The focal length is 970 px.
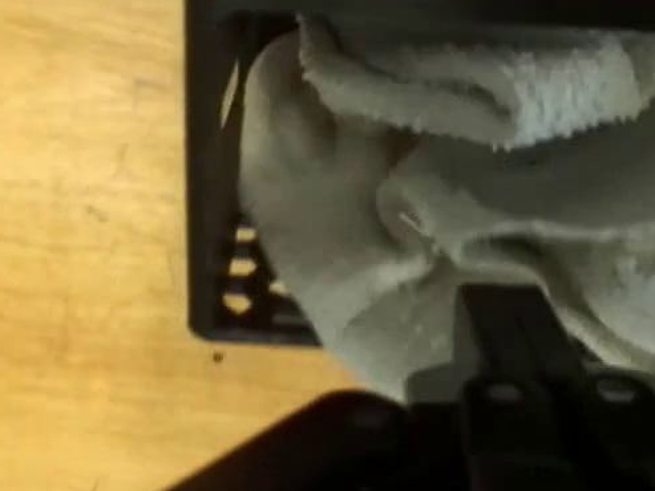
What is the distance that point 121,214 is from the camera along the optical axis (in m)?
0.328

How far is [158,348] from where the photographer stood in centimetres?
35.0

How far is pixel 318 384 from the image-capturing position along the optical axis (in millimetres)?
356

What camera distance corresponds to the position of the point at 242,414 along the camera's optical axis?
1.189ft

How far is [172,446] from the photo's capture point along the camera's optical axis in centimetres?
36.9

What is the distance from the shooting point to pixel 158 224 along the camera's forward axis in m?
0.329

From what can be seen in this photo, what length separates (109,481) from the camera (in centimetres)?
37.6

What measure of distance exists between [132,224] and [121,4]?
0.074m

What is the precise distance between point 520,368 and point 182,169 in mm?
210

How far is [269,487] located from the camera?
102 millimetres

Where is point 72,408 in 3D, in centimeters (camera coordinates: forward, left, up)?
(36.1, 9.4, -6.0)

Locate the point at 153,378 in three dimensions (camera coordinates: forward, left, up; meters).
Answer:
(0.356, 0.063, -0.048)

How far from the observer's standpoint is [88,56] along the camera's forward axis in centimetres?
30.4

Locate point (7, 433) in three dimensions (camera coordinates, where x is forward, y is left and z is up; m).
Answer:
(0.367, 0.120, -0.070)
